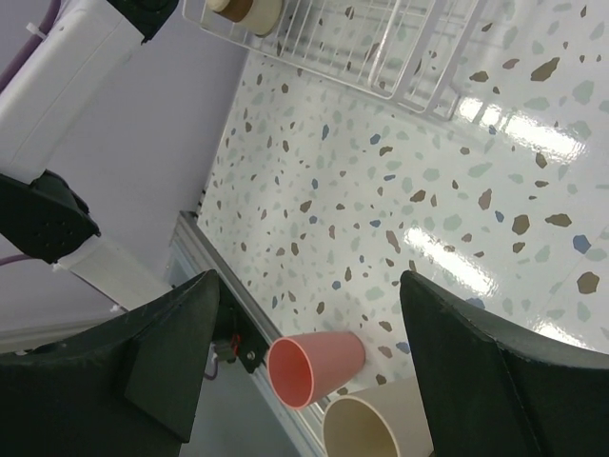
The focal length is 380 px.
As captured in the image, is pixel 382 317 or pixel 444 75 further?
pixel 382 317

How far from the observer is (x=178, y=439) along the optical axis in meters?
0.10

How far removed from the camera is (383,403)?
1.041 feet

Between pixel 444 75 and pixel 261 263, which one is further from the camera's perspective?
pixel 261 263

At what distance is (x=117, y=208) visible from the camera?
74.2 cm

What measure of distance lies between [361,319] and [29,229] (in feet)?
1.23

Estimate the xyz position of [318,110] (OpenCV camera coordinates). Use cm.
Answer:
(0.9, -17.6, 53.4)

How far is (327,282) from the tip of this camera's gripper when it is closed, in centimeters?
37.4

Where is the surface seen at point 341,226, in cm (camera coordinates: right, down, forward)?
(3.9, -1.1, 50.2)

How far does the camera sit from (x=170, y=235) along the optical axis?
2.798 feet

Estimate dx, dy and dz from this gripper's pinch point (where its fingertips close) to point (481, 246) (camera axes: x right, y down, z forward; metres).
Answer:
(0.170, -0.006, 0.220)

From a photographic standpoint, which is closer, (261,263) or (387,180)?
(387,180)

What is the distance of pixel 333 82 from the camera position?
0.51m

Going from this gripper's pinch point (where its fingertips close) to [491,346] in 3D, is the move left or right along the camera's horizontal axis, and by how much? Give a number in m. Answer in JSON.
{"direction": "right", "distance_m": 0.038}

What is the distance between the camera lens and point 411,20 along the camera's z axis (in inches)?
16.81

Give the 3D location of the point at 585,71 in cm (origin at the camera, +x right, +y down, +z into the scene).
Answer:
(22.9, -13.6, 31.0)

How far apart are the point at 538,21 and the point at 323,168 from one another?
0.944 feet

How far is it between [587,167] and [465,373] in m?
0.31

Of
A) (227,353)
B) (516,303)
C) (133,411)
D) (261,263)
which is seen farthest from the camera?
(227,353)

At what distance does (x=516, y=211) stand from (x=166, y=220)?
0.70m

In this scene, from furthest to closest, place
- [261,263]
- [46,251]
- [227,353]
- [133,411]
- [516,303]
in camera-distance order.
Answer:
[227,353] → [261,263] → [46,251] → [516,303] → [133,411]

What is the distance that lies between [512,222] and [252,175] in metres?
0.43

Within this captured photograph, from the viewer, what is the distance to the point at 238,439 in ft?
2.18

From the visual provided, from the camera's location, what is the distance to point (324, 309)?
0.52 m

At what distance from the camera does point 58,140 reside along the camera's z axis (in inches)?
13.82

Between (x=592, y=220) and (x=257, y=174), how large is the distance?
0.47m

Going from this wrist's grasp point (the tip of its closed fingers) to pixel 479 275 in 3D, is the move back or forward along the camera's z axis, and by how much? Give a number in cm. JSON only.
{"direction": "forward", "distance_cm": 22.2}
